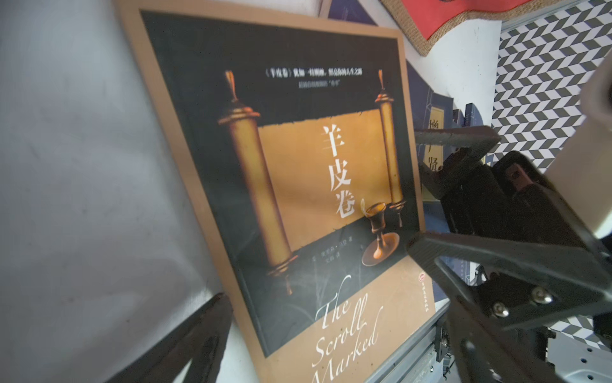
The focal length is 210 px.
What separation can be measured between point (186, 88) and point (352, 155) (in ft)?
0.31

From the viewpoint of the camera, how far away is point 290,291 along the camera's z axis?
12.2 centimetres

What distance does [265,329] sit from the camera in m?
0.12

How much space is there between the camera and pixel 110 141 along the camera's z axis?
0.260 ft

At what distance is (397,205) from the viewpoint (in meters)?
0.16

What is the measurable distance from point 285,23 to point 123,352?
0.513ft

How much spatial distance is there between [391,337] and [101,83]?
0.22 metres

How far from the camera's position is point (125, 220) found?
0.272ft

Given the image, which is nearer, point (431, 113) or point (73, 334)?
point (73, 334)

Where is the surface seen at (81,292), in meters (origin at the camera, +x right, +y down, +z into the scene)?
(-0.084, 0.031, 0.076)

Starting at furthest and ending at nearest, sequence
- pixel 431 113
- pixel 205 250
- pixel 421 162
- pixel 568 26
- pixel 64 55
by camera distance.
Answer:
pixel 568 26
pixel 431 113
pixel 421 162
pixel 205 250
pixel 64 55

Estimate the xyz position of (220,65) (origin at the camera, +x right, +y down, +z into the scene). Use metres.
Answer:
(-0.043, -0.055, 0.094)

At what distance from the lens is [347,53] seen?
5.23 inches

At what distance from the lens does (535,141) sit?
2.060ft

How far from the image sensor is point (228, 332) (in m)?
0.09

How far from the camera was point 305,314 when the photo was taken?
5.05 inches

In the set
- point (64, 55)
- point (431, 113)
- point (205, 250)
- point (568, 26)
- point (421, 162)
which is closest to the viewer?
point (64, 55)

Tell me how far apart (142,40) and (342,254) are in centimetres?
13.5

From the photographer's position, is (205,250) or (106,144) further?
(205,250)

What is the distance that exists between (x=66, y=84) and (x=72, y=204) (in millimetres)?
38

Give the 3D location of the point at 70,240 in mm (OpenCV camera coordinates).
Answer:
(-85, 13, 73)

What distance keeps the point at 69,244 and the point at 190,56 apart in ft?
0.26

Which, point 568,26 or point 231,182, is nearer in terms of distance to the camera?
point 231,182
